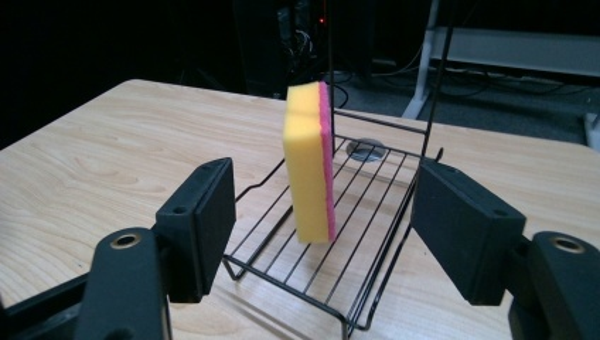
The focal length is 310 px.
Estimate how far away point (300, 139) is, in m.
0.187
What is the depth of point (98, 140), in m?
0.487
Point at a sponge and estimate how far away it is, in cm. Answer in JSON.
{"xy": [307, 162], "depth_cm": 19.6}
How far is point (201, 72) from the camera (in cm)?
141.2
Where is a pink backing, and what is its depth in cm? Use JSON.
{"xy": [326, 162], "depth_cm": 19.6}
